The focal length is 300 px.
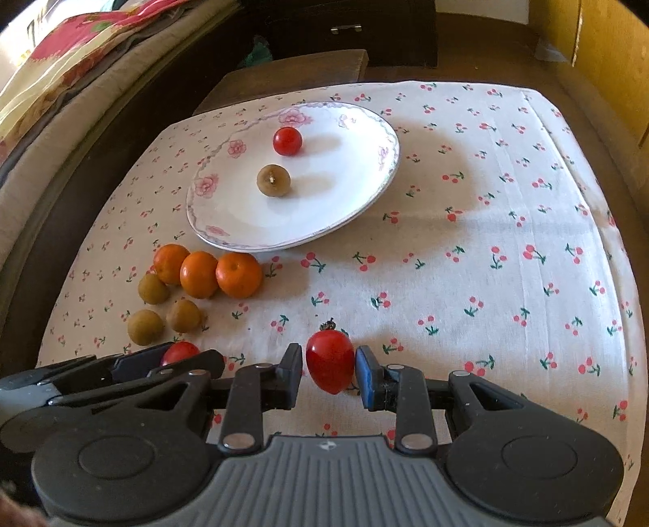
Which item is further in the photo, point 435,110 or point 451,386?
point 435,110

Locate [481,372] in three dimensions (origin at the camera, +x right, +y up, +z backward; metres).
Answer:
(0.089, -0.053, -0.154)

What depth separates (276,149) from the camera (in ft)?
0.86

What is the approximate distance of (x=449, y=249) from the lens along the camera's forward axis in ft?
0.64

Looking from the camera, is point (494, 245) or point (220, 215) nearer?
point (494, 245)

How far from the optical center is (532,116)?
0.768 feet

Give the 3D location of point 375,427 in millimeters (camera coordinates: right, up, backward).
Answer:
(27, -82, -155)

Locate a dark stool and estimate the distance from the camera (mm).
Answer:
(284, 69), 403 mm

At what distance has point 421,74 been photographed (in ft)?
2.41

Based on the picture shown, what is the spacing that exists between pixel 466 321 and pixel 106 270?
0.34 meters

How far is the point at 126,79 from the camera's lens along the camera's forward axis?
343 mm

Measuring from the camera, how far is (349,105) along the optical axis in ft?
0.81

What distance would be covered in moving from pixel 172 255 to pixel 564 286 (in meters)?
0.29

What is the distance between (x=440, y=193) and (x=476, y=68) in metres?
0.91

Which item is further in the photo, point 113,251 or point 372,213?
point 113,251

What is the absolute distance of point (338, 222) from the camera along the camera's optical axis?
0.596 ft

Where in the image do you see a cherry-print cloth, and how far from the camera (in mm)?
(486, 243), 188 mm

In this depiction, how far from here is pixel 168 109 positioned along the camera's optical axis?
459 mm

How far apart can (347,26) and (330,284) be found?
0.90m
